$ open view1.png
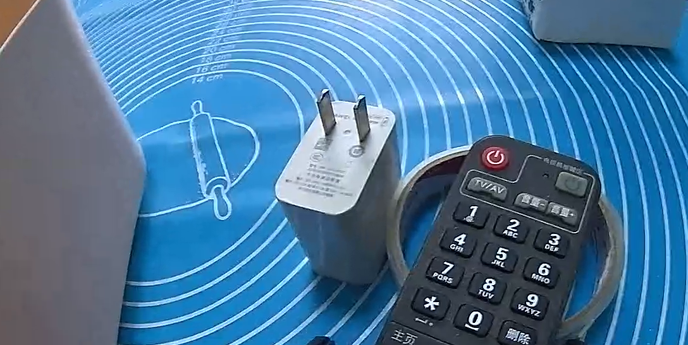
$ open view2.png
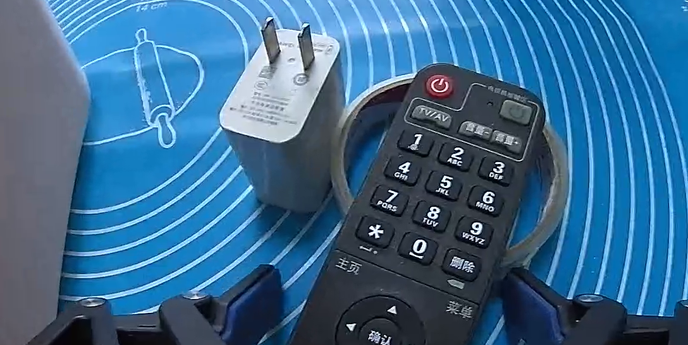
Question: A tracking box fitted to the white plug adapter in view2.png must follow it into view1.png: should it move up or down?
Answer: down

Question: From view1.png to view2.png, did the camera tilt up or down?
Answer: down

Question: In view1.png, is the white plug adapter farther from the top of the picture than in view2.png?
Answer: yes

